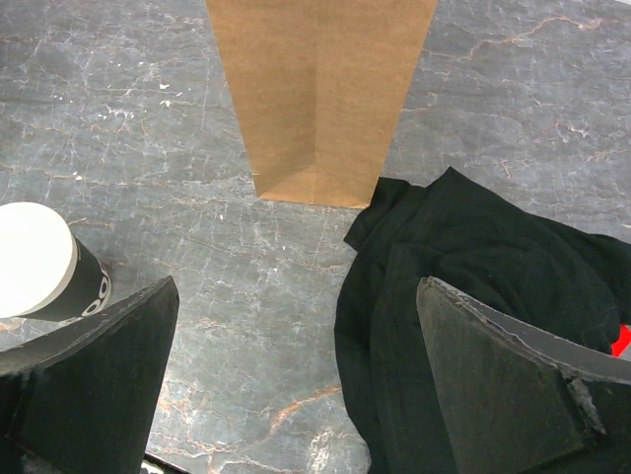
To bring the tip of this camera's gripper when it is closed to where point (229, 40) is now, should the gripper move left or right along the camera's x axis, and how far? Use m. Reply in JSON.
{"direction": "left", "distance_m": 0.044}

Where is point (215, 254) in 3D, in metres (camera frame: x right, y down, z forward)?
(-0.101, 0.017, 0.425)

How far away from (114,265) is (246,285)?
0.439 ft

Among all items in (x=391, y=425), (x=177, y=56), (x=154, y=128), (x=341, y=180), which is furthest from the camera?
(x=177, y=56)

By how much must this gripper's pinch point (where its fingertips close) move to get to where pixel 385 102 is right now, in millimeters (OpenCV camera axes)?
(53, -107, 138)

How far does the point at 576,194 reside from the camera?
47.0 centimetres

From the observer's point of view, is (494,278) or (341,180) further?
(341,180)

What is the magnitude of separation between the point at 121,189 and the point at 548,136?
479 mm

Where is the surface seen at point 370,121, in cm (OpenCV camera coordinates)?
(3.9, -8.3, 31.0)

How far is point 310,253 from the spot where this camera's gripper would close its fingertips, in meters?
0.281

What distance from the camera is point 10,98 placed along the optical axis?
1.568 feet

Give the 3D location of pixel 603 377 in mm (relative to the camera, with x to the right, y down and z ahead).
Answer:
(42, 21, 63)

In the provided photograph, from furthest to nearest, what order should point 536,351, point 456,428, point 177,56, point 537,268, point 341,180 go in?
1. point 177,56
2. point 341,180
3. point 537,268
4. point 456,428
5. point 536,351

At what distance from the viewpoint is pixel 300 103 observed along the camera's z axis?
0.995 feet

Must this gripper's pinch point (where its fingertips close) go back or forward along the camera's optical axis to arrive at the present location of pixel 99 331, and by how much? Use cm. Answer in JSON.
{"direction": "back", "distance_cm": 5.6}

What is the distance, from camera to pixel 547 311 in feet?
1.129

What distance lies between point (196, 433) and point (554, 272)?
1.093ft

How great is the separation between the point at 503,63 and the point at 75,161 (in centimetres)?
51.5

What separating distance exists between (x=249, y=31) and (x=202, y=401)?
30.4 centimetres

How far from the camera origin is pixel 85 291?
34.9cm

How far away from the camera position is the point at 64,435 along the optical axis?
0.253 ft

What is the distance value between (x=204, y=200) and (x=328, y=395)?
230 millimetres

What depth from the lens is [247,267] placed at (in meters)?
0.422

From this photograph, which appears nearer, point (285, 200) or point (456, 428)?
point (456, 428)

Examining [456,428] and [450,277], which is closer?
[456,428]

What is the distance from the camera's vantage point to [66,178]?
1.464 feet

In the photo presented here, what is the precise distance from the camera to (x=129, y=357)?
0.348 ft
